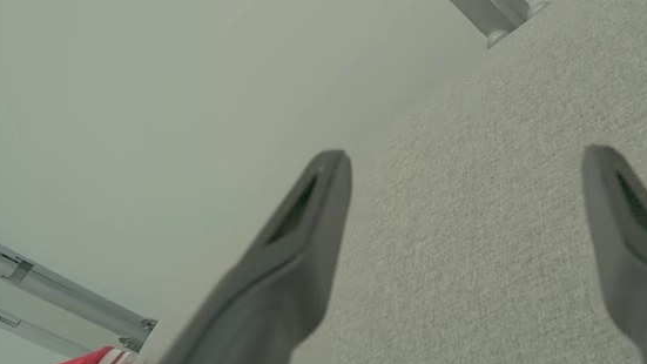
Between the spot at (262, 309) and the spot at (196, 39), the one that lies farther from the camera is the spot at (196, 39).
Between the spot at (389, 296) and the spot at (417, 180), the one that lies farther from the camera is the spot at (417, 180).
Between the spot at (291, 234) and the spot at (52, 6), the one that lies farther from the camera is the spot at (52, 6).
